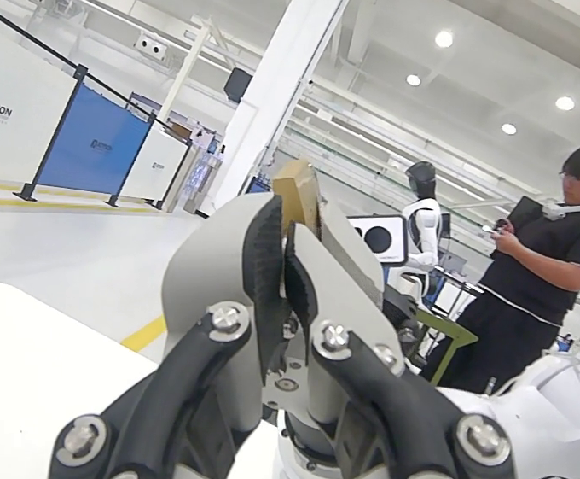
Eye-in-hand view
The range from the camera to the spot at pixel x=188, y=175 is 5.679 meters.
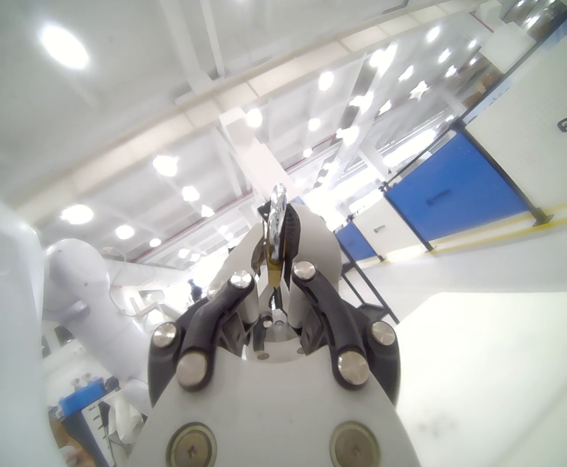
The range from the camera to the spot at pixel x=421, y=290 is 2.169 meters.
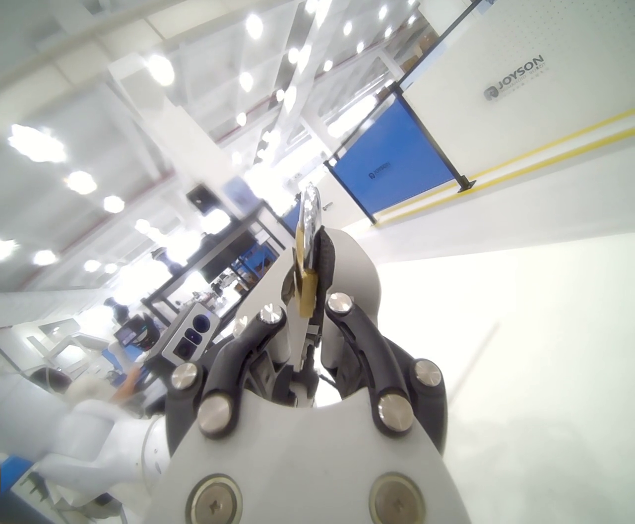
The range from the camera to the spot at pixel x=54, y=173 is 2.550 meters.
